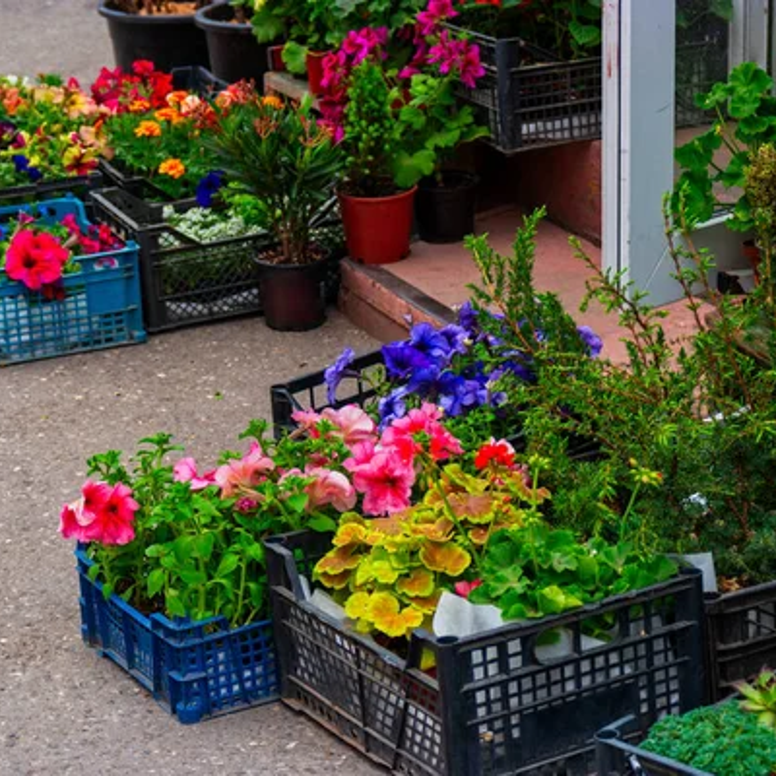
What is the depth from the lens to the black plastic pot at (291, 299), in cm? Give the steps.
Edges: (291, 263), (291, 332)
True size across the line of sight ≈ 26.8 cm
Size in pixels = 332 - 263 = 69 px
Focal length ≈ 1900 px
Depth = focal length × true size / size in pixels = 1900 × 26.8 / 69 = 738.0 cm
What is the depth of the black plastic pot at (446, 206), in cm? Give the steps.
Edges: (447, 169), (447, 243)
True size across the line of sight ≈ 30.2 cm
Size in pixels = 243 - 169 = 74 px
Depth = focal length × true size / size in pixels = 1900 × 30.2 / 74 = 775.4 cm
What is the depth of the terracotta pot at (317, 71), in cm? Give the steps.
Edges: (317, 51), (312, 95)
True size across the line of sight ≈ 19.2 cm
Size in pixels = √((317 - 312)² + (95 - 51)²) = 44 px
Depth = focal length × true size / size in pixels = 1900 × 19.2 / 44 = 829.1 cm
